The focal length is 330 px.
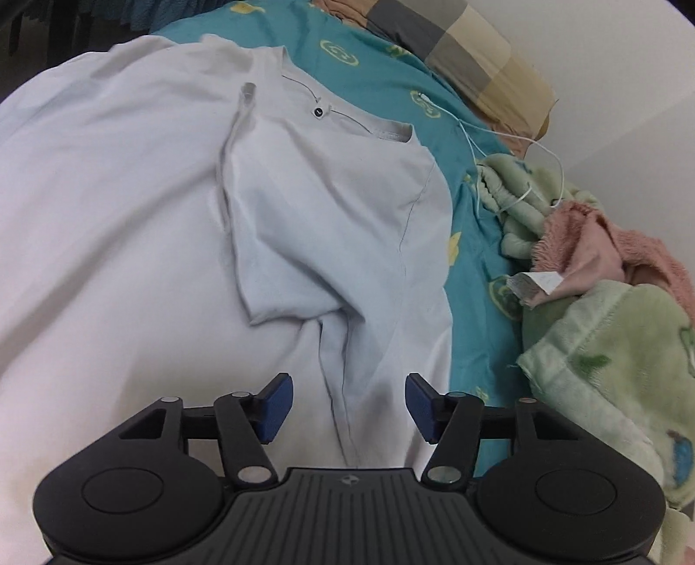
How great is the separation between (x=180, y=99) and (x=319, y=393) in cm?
24.2

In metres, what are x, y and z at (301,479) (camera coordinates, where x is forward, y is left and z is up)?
(0.055, 0.009, -0.033)

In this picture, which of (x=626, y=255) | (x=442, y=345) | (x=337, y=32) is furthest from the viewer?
(x=337, y=32)

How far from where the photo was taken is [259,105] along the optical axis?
231 mm

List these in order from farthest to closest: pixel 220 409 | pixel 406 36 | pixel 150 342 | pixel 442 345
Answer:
pixel 406 36, pixel 442 345, pixel 150 342, pixel 220 409

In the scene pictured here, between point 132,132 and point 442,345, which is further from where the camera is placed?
point 442,345

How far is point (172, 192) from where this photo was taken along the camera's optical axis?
166 mm

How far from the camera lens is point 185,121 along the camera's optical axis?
0.612ft

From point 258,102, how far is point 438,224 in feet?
0.658

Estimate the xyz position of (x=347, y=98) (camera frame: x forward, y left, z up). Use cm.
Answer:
(36.1, 0.5, 26.8)

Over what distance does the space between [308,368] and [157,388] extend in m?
0.084

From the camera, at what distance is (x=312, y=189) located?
0.209 meters

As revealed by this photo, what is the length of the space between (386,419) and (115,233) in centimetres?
19.6

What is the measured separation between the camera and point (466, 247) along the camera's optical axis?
0.380m

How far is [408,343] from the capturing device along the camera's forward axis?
9.03 inches

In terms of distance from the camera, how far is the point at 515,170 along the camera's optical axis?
1.723 feet

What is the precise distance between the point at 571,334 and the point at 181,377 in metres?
0.354

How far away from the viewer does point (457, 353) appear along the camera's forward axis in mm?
300

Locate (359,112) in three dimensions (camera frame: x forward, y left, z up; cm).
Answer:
(33.5, -1.1, 22.5)

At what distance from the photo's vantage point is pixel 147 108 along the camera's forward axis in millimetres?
172

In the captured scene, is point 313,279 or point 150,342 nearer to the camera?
point 150,342

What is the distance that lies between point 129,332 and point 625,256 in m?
0.582

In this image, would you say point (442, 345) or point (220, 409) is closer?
point (220, 409)
